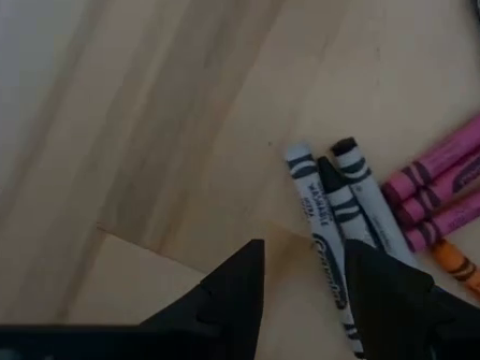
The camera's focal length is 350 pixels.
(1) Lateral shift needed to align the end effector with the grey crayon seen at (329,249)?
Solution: Right: 0.6 cm
